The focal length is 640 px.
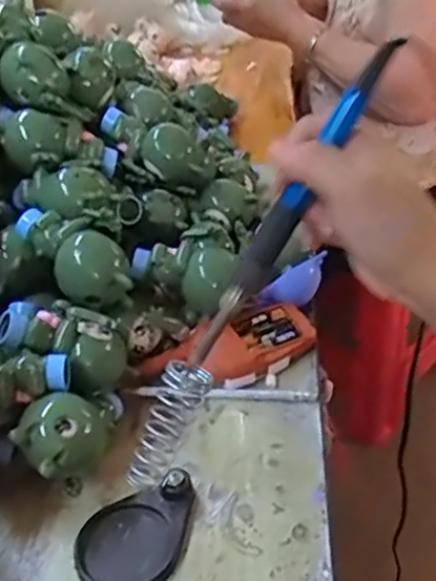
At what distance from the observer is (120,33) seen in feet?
4.128

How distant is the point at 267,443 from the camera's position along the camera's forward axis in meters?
0.472

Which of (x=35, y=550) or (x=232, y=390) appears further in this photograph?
(x=232, y=390)

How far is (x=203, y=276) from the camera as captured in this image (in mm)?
531

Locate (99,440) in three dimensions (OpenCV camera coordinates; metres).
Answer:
(-0.083, 0.106, 0.445)

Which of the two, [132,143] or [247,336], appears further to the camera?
[132,143]

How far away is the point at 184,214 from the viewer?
626 mm

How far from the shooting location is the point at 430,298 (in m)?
0.336

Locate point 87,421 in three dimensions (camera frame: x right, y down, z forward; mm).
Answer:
(-90, 91, 439)

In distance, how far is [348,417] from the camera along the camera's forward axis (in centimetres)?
129.8

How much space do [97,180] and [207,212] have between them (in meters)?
0.137

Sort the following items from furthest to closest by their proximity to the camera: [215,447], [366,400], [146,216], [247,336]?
[366,400]
[146,216]
[247,336]
[215,447]

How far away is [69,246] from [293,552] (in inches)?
10.86

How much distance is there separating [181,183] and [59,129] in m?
0.126

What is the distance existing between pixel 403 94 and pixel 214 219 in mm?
486

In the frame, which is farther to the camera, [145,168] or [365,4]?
[365,4]

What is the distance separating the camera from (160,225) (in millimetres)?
608

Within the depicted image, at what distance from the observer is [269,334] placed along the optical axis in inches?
21.10

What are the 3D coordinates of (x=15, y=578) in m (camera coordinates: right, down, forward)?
(-0.133, 0.189, 0.410)

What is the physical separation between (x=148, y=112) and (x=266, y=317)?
271 millimetres

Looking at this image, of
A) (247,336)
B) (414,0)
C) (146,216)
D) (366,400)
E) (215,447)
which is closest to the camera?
(215,447)

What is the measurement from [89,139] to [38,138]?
0.043 metres

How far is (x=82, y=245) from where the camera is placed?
493mm
